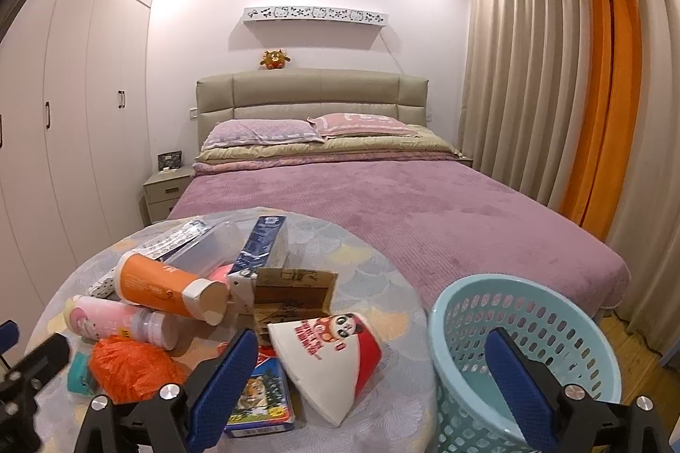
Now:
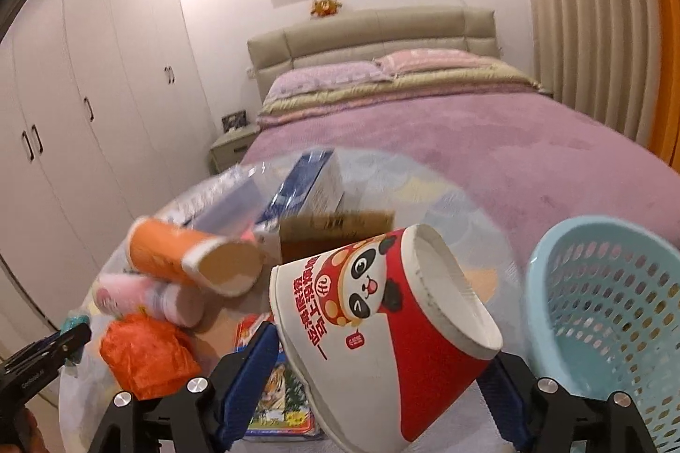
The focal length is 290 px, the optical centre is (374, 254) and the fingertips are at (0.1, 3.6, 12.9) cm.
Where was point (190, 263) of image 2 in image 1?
[191, 296]
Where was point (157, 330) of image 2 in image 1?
[149, 348]
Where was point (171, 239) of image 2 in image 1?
[166, 274]
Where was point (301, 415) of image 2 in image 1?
[280, 409]
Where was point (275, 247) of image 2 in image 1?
[246, 289]
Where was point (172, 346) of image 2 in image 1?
[165, 362]
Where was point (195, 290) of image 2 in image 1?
[175, 319]
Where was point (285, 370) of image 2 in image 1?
[263, 379]
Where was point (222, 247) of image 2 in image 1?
[211, 286]
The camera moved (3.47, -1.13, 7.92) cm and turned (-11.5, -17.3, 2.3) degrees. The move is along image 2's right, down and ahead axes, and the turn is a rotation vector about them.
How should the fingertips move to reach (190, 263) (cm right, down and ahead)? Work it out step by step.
Match in image 1: (191, 296)
Lens distortion: significant, but it mostly cancels in the depth
Without the rotation = (191, 296) rotated by (11.5, 17.3, -2.3) degrees = (298, 240)
Shift in x = 298 - 190 = 108 px
Pixels from centre = 298 - 374 = -76 px
Depth = (focal length * move right - pixels from centre * move ahead) / shift = (290 * 3.47 - (-76) * 7.92) / 108 = (1006.3 - (-601.92)) / 108 = 1608.22 / 108 = 14.9 cm
Right of the camera ≈ -11.2 cm
Down from the camera ≈ 0.6 cm
Offset = (right, down, depth) - fingertips = (-11.2, 0.6, 14.9) - (0.1, 3.6, 12.9) = (-11.3, -3.0, 2.0) cm
Between the fingers? no
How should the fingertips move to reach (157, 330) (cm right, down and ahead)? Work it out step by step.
Match in image 1: (149, 348)
Lens distortion: significant, but it mostly cancels in the depth
Without the rotation = (149, 348) rotated by (11.5, 17.3, -2.3) degrees = (273, 283)
Shift in x = 273 - 157 = 116 px
Pixels from centre = 273 - 374 = -101 px
Depth = (focal length * move right - pixels from centre * move ahead) / shift = (290 * 3.47 - (-101) * 7.92) / 116 = (1006.3 - (-799.92)) / 116 = 1806.22 / 116 = 15.6 cm
Right of the camera ≈ -15.3 cm
Down from the camera ≈ 5.4 cm
Offset = (right, down, depth) - fingertips = (-15.3, 5.4, 15.6) - (0.1, 3.6, 12.9) = (-15.4, 1.8, 2.7) cm
Between the fingers? no
